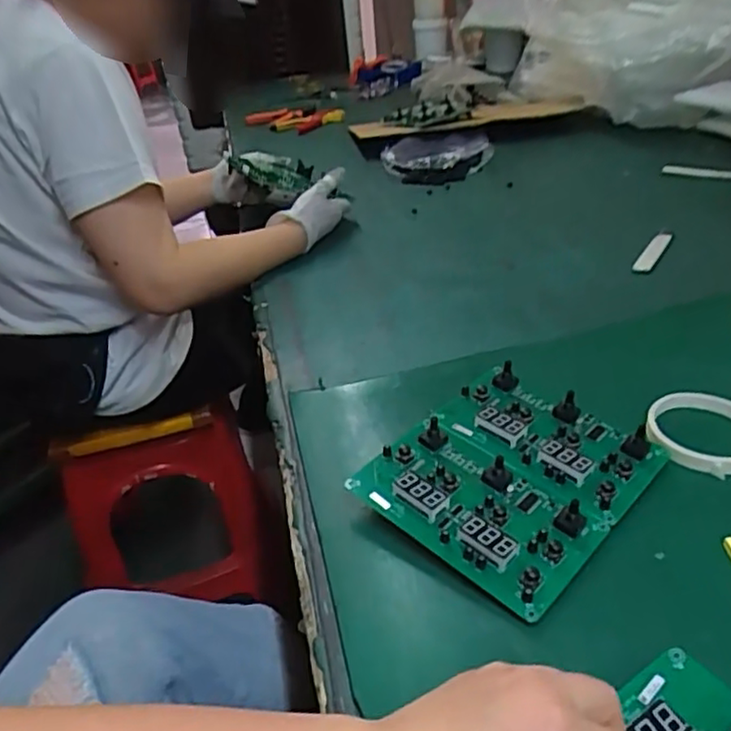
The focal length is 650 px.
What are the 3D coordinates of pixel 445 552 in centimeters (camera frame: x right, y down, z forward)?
(5.5, 12.9, 44.8)

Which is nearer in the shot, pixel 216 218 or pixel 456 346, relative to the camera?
pixel 456 346

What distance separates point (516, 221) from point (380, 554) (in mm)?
705

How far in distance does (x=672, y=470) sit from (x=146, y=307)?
615 mm

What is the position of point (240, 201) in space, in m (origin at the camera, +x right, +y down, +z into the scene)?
(-0.225, -0.293, 1.165)

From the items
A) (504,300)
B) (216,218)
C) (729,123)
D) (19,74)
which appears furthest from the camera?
(729,123)

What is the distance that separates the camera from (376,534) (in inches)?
19.14

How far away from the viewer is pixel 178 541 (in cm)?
135.6

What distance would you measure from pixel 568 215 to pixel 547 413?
1.976 ft

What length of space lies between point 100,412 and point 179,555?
1.733 ft

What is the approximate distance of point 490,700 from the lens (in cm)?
26.9

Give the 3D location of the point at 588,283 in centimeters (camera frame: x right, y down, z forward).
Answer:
(29.9, -11.1, 87.2)

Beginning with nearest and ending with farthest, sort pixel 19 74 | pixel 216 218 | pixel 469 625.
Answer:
1. pixel 469 625
2. pixel 19 74
3. pixel 216 218

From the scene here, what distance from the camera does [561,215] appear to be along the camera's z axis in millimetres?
1059

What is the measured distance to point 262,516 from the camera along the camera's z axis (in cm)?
134.0

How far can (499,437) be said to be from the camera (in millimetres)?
528

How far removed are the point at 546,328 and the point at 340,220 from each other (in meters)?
0.393

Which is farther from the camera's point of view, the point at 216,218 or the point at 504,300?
the point at 216,218

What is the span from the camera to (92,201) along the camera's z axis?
76.5 cm

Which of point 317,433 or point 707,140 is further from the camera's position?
point 707,140

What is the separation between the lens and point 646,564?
1.453 feet

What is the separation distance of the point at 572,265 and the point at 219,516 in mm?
873

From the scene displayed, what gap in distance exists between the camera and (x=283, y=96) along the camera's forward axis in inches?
90.25
